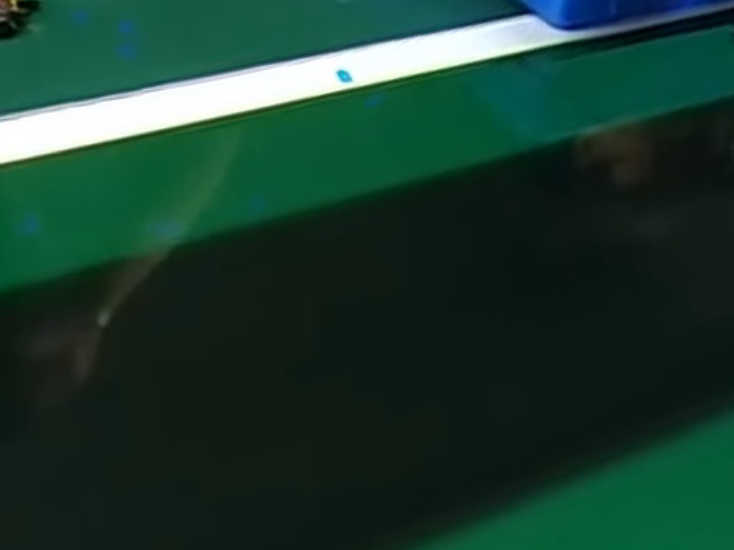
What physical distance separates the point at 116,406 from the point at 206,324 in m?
0.175

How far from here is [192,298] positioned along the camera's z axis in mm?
1541

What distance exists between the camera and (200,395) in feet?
5.098

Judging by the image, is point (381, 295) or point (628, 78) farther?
point (381, 295)

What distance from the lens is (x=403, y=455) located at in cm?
155.5

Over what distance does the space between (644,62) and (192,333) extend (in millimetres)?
973

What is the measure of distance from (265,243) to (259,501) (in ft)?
1.249

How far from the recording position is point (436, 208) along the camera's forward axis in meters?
1.501

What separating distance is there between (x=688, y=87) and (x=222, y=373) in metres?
0.971

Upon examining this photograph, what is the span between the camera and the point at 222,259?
1531mm

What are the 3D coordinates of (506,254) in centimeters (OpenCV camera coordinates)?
(19.4, -2.7, 149.2)

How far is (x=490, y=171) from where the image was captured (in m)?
1.477

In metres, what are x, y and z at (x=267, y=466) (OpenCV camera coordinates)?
(-0.148, 0.286, 1.572)

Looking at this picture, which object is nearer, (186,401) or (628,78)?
(628,78)

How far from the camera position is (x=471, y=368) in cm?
152.6

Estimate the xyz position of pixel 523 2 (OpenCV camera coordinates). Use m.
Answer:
(0.105, -0.180, 0.726)

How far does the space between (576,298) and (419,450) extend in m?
0.318

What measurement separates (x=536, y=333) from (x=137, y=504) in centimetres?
62.7

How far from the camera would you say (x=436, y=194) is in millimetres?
1493

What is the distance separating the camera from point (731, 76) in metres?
0.722
